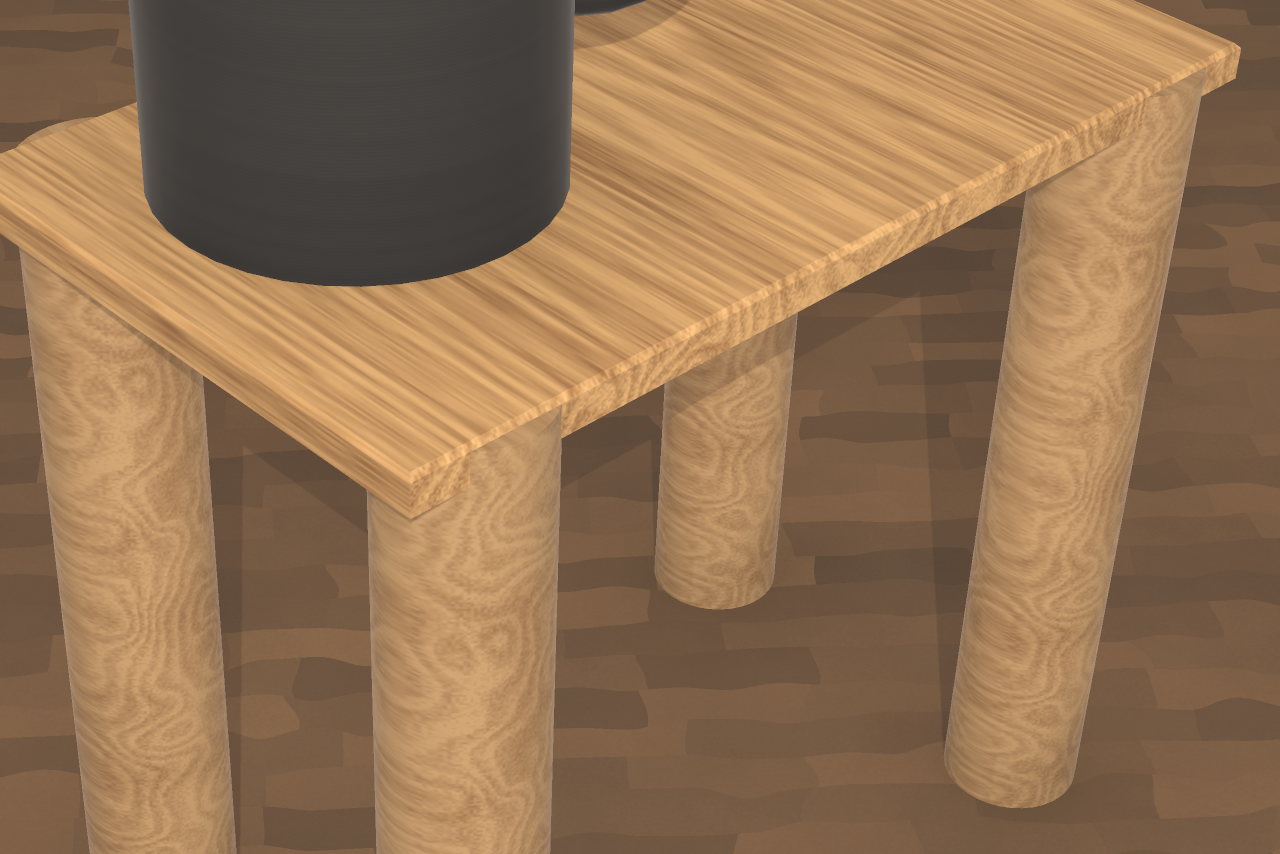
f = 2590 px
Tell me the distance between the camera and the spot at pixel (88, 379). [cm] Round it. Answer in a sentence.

It's 42 cm away.

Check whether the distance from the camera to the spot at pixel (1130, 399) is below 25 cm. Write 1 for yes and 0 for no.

0

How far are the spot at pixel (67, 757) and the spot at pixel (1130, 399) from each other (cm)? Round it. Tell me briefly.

About 23 cm apart.

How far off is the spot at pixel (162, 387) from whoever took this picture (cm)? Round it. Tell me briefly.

43 cm from the camera.

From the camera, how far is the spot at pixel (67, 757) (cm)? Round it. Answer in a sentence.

It's about 54 cm away.

